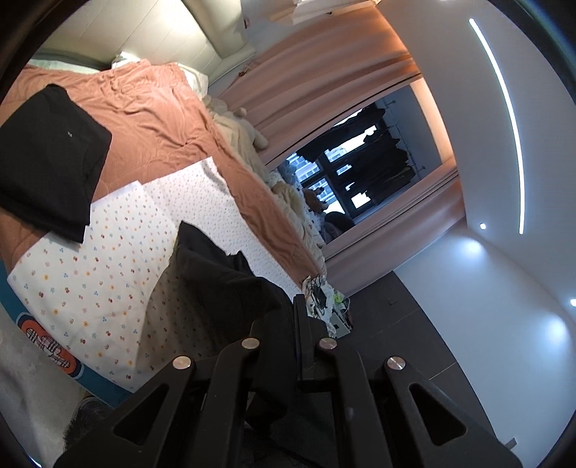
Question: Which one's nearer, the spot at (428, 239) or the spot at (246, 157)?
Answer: The spot at (246, 157)

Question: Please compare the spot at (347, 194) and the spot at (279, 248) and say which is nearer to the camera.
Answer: The spot at (279, 248)

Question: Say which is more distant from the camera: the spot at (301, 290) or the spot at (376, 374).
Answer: The spot at (301, 290)

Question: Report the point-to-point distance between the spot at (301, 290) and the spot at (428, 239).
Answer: Approx. 1.94 metres

